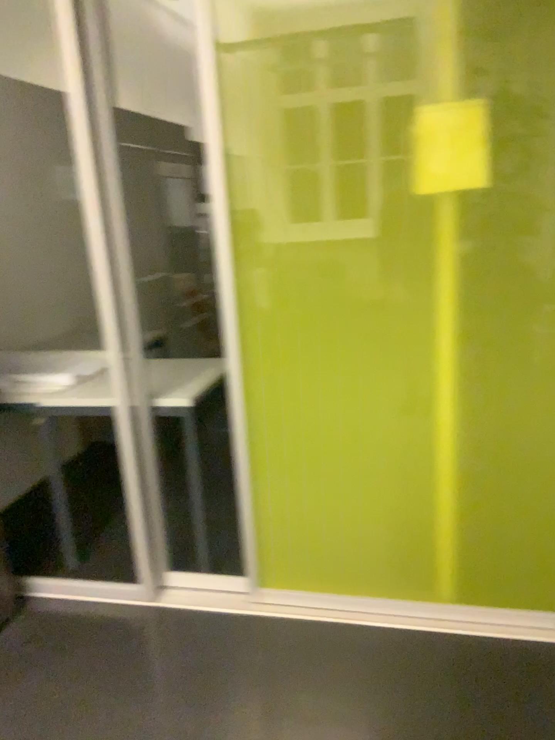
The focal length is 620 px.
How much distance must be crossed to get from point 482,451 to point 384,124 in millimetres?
1006

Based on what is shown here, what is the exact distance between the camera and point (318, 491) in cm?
206

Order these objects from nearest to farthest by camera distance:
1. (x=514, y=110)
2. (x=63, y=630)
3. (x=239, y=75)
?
1. (x=514, y=110)
2. (x=239, y=75)
3. (x=63, y=630)

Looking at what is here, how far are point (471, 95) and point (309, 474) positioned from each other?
48.3 inches

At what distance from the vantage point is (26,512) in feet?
8.79

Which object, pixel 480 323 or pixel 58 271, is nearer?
pixel 480 323

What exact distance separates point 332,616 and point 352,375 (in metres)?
0.83

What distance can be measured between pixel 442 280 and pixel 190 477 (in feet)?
5.60

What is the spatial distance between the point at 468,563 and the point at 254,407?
0.85 metres

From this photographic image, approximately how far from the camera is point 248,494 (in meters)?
2.10

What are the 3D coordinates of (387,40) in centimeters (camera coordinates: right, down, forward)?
(30, -87, 168)

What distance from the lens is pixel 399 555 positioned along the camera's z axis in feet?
6.74

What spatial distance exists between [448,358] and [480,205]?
1.47 feet

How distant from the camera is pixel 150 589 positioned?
89.1 inches

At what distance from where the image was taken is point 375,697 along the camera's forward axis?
1737 millimetres

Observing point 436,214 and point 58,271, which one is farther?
point 58,271

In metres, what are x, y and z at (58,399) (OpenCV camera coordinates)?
(-0.81, 0.14, 2.30)

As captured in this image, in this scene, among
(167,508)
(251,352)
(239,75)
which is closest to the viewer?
(239,75)

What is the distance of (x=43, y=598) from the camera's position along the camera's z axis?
7.46 feet

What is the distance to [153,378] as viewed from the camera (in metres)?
2.20

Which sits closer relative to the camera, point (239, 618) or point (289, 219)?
point (289, 219)

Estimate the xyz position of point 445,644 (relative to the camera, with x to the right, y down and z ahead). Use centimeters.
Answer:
(53, 89, 194)

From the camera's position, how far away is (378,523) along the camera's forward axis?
2.04 meters
